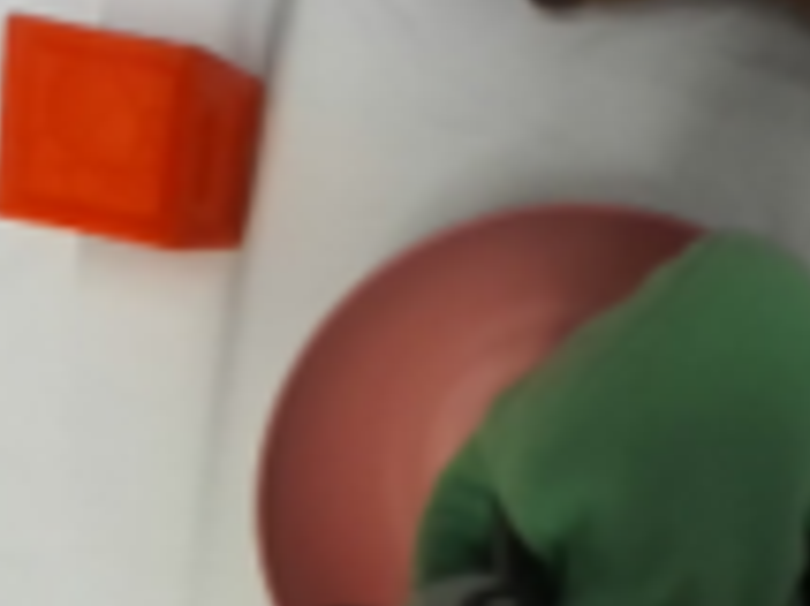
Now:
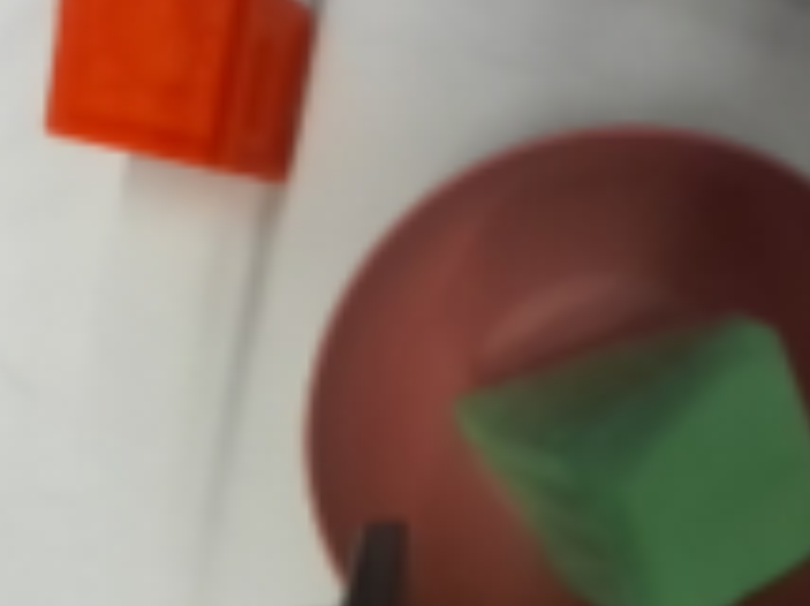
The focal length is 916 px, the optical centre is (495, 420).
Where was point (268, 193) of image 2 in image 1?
[223, 261]
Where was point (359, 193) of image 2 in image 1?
[314, 259]
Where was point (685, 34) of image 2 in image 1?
[634, 97]
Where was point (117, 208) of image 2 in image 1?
[71, 278]
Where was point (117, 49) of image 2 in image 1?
[61, 131]
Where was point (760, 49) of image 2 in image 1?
[709, 110]
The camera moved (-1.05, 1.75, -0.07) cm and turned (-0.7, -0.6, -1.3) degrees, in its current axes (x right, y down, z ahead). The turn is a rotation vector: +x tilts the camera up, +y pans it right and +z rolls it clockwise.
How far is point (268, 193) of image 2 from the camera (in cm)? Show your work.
Same point in image 1: (223, 261)
Lens distortion: small
With the camera's turn undone = (223, 261) rotated by (0.7, 0.6, 1.3) degrees = (237, 244)
Parallax in y = 244 - 193 = 51 px
Pixels from centre = 244 - 420 = -176 px
Depth = (focal length * move down - pixels from centre * move ahead) / parallax = (916 * 1.75 - (-176) * (-0.07)) / 51 = (1603 - 12.32) / 51 = 1590.68 / 51 = 31.2 cm
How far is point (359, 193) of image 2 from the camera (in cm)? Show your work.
Same point in image 1: (314, 259)
Lens distortion: small
With the camera's turn undone = (314, 259) rotated by (0.7, 0.6, 1.3) degrees = (327, 244)
Parallax in y = 244 - 193 = 51 px
Pixels from centre = 244 - 420 = -176 px
Depth = (focal length * move down - pixels from centre * move ahead) / parallax = (916 * 1.75 - (-176) * (-0.07)) / 51 = (1603 - 12.32) / 51 = 1590.68 / 51 = 31.2 cm
